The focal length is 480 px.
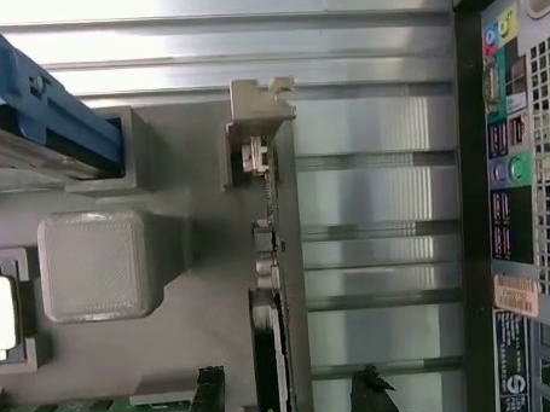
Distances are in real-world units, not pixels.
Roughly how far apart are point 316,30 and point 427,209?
0.119 metres

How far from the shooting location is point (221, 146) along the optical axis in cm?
26.1

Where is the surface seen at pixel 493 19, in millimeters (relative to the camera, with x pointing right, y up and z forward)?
(111, 94, 246)

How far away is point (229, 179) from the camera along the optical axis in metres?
0.238

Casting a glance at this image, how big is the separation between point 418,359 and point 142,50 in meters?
0.235

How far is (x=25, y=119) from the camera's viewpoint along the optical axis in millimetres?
130

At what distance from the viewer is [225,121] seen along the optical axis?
265mm

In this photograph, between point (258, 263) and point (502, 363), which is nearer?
point (258, 263)

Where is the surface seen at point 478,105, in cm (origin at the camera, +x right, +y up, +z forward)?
(10.7, 5.3, 25.6)

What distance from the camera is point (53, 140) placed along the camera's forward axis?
0.150 meters

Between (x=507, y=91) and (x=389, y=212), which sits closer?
(x=507, y=91)

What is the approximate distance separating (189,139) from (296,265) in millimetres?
91

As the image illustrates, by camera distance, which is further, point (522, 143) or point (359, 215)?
point (359, 215)

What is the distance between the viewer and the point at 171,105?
10.36 inches

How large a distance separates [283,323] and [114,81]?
169 mm

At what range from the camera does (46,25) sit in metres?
0.266

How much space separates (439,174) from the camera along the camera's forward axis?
273 millimetres

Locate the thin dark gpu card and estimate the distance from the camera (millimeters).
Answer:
(277, 303), 186 millimeters
